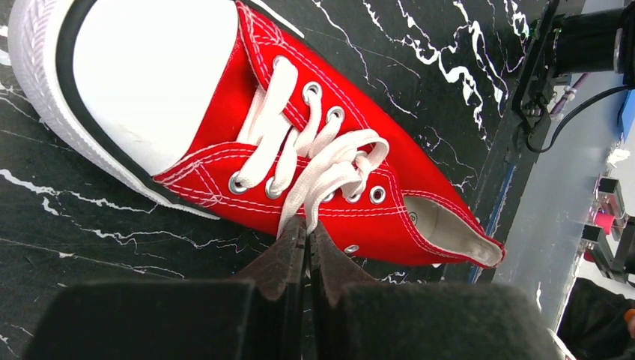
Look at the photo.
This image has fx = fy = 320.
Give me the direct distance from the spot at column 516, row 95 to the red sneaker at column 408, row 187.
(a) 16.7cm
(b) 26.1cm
b
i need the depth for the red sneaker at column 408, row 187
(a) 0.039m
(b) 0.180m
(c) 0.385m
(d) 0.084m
b
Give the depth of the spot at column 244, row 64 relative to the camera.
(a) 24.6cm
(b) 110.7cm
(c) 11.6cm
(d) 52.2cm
c
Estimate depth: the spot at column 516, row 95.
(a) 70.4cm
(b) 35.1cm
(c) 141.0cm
b
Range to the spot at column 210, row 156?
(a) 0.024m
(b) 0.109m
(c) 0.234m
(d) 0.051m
b
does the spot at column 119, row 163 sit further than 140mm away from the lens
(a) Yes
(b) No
b
